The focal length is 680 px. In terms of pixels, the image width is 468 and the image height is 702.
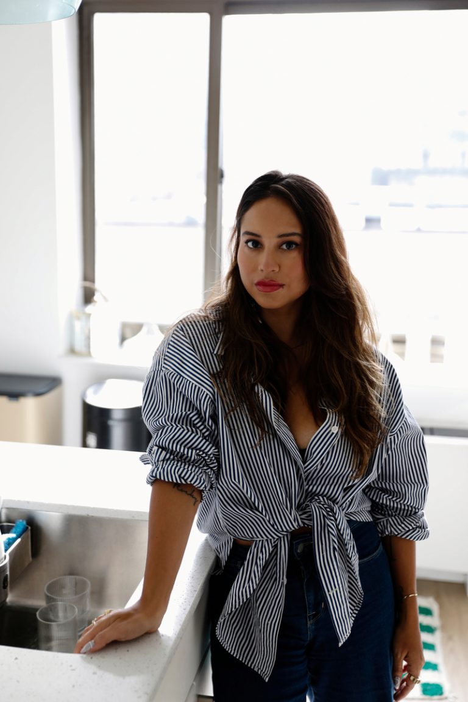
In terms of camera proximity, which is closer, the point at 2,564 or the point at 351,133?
the point at 2,564

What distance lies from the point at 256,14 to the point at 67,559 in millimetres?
2485

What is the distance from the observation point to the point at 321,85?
297cm

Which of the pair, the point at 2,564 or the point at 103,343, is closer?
the point at 2,564

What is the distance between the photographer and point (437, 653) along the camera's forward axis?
7.68 feet

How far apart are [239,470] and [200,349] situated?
210 millimetres

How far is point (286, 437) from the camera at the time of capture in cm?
111

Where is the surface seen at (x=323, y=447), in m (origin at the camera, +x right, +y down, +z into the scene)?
(0.15, 0.16, 1.14)

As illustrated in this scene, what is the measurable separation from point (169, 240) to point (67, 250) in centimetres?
48

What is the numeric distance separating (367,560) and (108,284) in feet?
7.85

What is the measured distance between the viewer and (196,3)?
292 cm

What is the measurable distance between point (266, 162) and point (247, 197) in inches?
78.6

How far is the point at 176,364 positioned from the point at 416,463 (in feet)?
1.63

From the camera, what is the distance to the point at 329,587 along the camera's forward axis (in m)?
1.11

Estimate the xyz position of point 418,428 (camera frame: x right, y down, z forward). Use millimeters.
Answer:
(349, 147, 1275)

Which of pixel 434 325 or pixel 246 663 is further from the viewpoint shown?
pixel 434 325

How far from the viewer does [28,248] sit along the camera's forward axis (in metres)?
2.98

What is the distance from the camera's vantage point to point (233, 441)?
1100 mm

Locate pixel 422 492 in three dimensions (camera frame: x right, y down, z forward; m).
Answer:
(0.35, 0.26, 1.25)

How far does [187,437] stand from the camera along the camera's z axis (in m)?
1.05

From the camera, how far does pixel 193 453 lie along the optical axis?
1.05m
